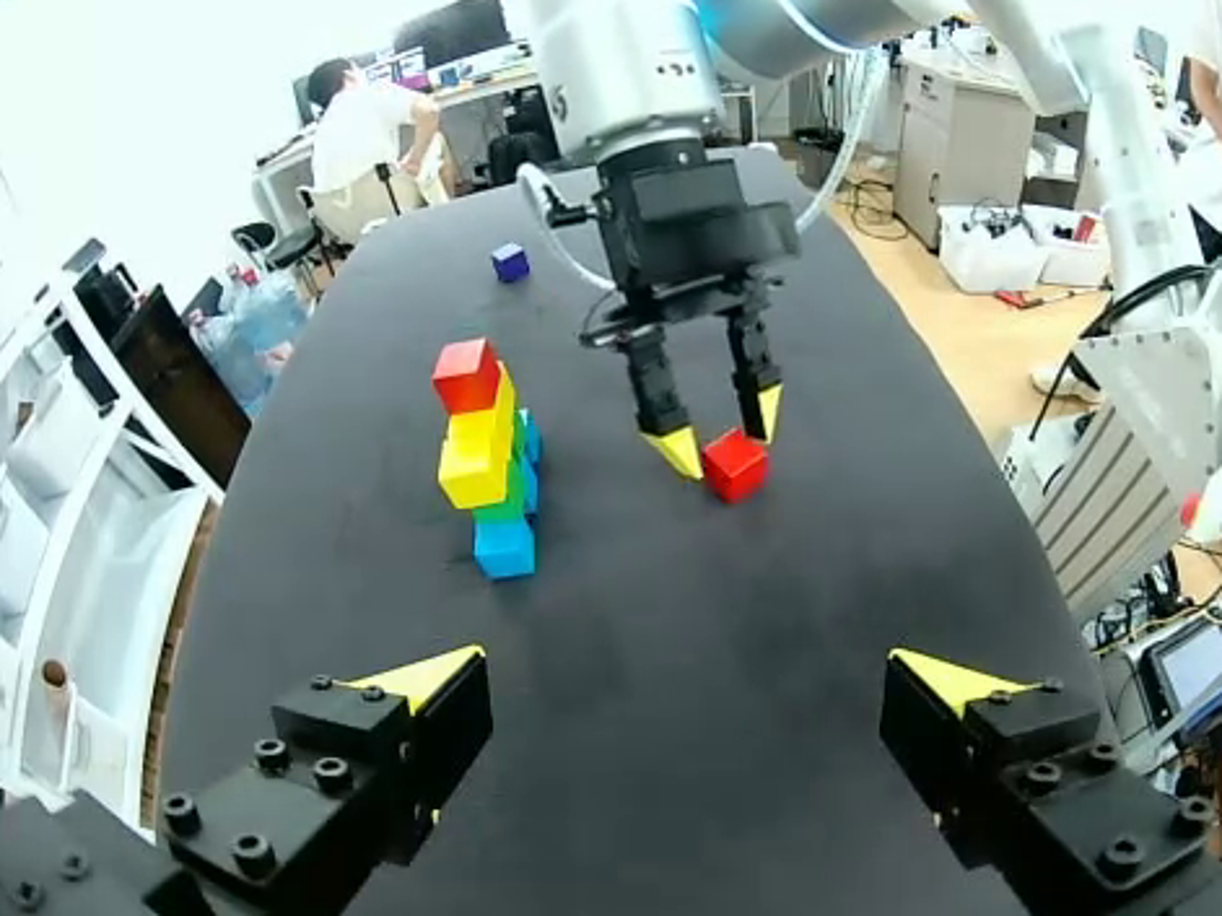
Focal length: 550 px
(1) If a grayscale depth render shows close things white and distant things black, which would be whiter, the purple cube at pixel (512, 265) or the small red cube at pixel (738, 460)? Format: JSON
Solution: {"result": "the small red cube"}
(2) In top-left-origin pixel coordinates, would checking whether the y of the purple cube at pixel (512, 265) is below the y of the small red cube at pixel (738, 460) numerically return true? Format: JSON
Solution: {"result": "yes"}
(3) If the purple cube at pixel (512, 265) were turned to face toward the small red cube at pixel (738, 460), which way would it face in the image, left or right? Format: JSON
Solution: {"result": "right"}
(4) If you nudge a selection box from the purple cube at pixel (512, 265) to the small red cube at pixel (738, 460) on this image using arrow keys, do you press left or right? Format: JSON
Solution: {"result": "right"}
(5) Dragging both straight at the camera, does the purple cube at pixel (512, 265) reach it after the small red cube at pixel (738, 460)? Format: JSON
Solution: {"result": "yes"}
